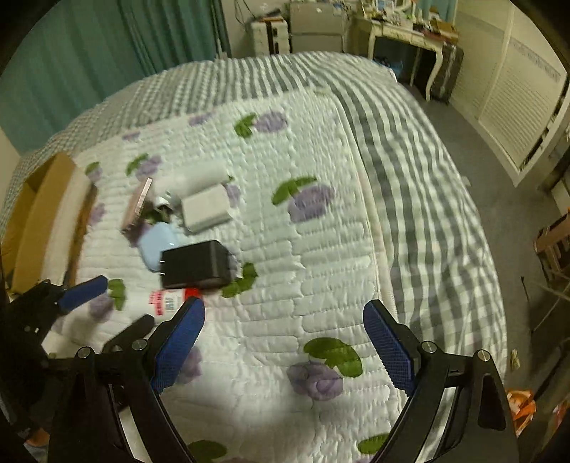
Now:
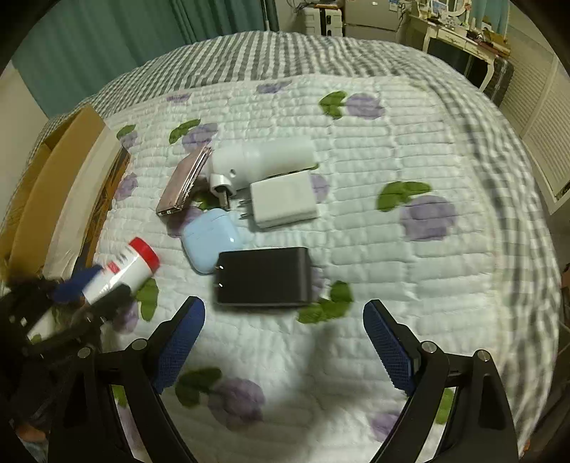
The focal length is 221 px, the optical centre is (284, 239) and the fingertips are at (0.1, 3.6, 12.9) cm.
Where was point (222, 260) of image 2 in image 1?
[163, 257]
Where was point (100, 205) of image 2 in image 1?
[78, 230]
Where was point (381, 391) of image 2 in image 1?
[284, 345]
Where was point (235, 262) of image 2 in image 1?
[171, 257]
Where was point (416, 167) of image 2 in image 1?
[309, 164]
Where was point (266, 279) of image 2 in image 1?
[191, 266]
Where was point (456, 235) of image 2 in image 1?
[331, 211]
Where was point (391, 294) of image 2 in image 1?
[283, 266]
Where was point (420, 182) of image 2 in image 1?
[309, 176]
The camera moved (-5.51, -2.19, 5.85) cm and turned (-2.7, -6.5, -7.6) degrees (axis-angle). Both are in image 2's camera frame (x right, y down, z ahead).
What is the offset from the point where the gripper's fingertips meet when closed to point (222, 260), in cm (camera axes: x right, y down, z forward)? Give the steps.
Same point in image 1: (163, 257)
Lens distortion: too large to triangulate
Estimated depth ≈ 14.9 cm
Right of the camera = (x - centre x) × depth / focal length = (222 - 284) × 14.9 / 221 = -4.2 cm
Down from the camera = (y - centre y) × depth / focal length = (260 - 239) × 14.9 / 221 = 1.4 cm
Offset = (right, down, depth) - fingertips = (-4.2, 1.4, 14.9) - (0.1, 3.6, 12.9) = (-4.3, -2.2, 2.0) cm
Is that point where the fingertips would close? no
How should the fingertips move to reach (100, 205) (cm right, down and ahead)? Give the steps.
Same point in image 1: (78, 230)
Lens distortion: too large to triangulate
Estimated depth ≈ 19.4 cm
Right of the camera ≈ -22.1 cm
Down from the camera ≈ -4.1 cm
Offset = (right, down, depth) - fingertips = (-22.1, -4.1, 19.4) - (0.1, 3.6, 12.9) = (-22.2, -7.7, 6.5) cm
Is that point where the fingertips would close? no
